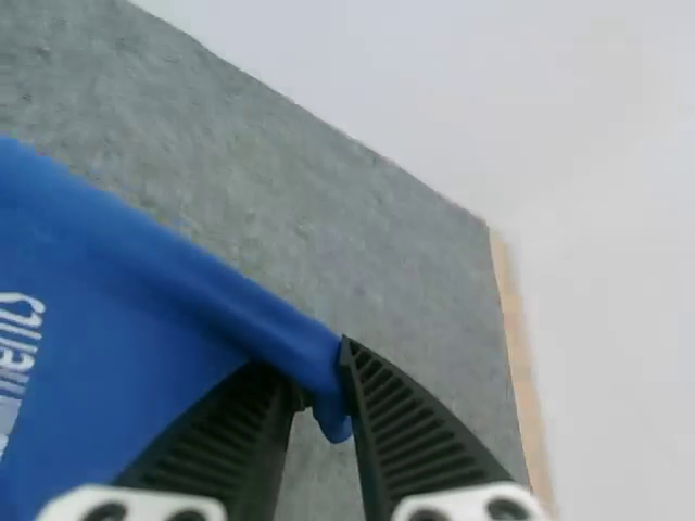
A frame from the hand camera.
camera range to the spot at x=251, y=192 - 37.7 cm
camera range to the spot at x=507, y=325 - 53.6 cm
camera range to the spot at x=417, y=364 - 42.1 cm
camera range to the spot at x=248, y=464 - 8.5 cm
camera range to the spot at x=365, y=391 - 10.7 cm
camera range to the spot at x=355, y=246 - 42.9 cm
